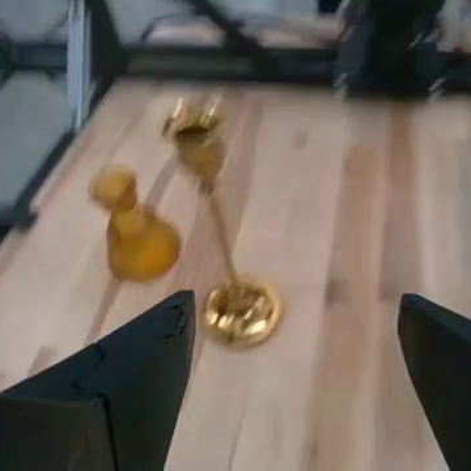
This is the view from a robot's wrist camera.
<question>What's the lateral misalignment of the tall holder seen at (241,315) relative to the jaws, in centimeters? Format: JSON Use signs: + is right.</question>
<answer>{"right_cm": -2.4}</answer>
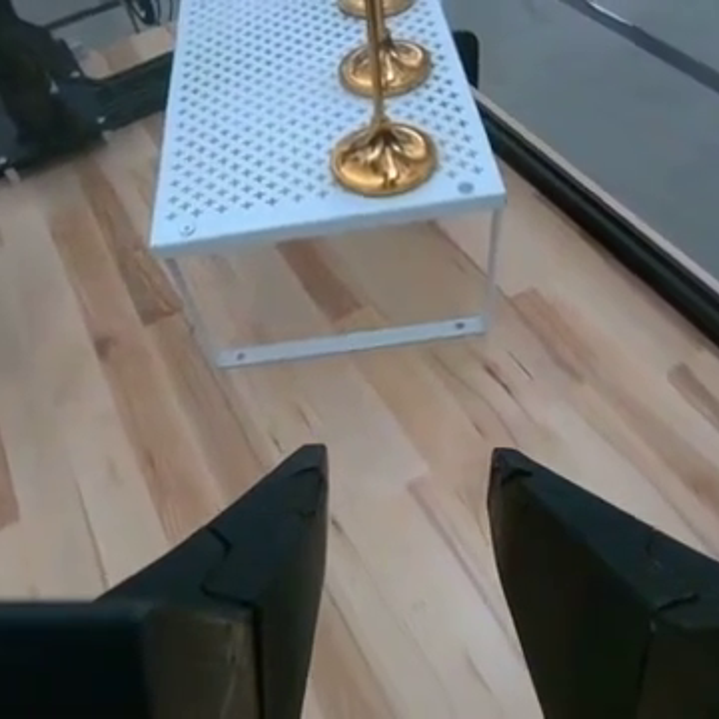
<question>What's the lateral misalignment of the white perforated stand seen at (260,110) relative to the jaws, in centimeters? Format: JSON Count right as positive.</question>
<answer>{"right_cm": -7.4}</answer>
